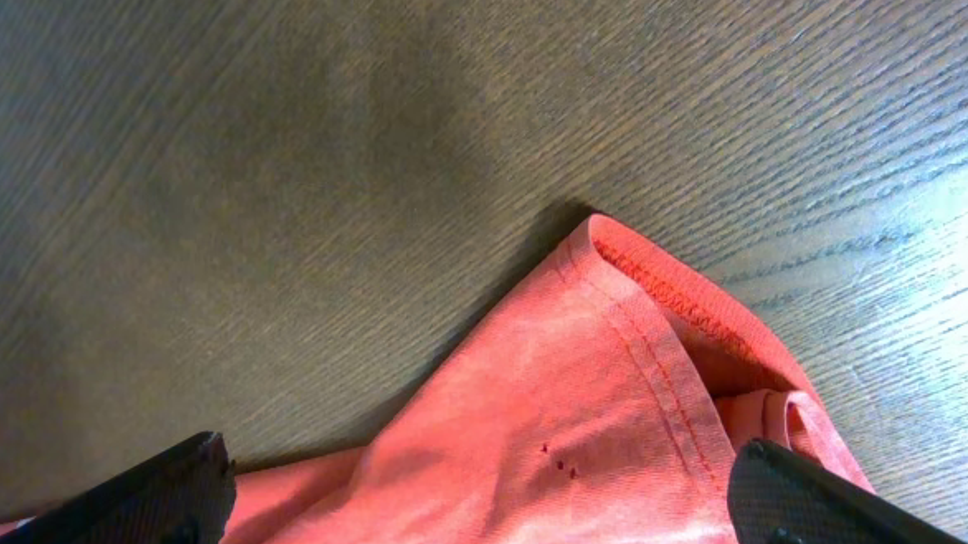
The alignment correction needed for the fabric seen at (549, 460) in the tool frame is 2.4 cm right and 7.0 cm down.
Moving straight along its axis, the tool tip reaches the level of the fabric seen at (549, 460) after 7.2 cm.
